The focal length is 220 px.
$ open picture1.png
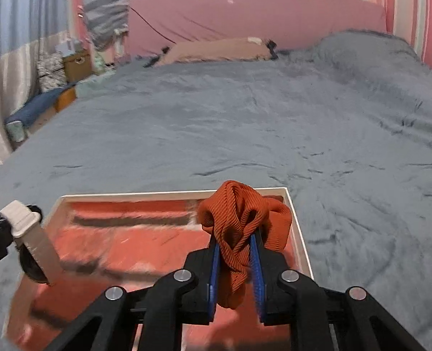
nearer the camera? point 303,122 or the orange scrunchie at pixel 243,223 The orange scrunchie at pixel 243,223, by the look of it.
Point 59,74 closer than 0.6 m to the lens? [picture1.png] no
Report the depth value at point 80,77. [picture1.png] I'd estimate 1.593 m.
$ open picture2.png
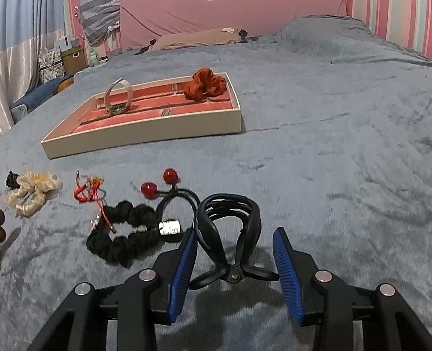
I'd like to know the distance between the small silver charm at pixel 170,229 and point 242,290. Roughly 0.072 m in a straight line.
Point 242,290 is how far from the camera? The depth is 0.133 m.
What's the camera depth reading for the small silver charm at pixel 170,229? About 0.166 m from the camera.
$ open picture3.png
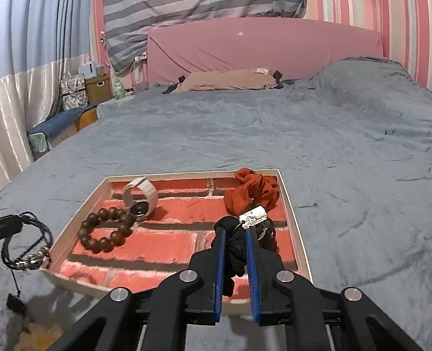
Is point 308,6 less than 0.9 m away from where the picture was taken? no
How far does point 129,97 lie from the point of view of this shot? Maybe 1.743 m.
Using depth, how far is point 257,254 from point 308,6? 1.995 m
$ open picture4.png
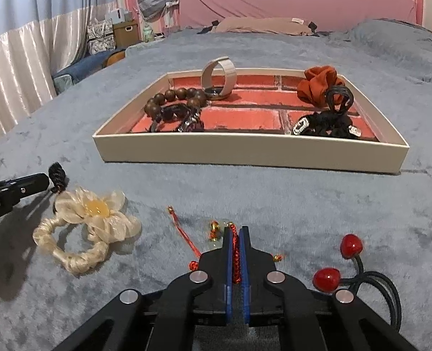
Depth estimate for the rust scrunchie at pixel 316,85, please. 0.278 m from the camera.
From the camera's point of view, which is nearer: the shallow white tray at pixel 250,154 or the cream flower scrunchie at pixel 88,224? The cream flower scrunchie sits closer.
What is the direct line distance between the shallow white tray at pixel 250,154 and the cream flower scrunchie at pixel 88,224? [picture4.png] Roughly 0.144 m.
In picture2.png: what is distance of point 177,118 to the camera Around 0.279 m.
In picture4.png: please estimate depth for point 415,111 Roughly 0.287 m.
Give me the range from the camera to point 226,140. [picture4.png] Somewhere near 0.187 m.
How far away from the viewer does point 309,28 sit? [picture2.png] 1.088 m or so.
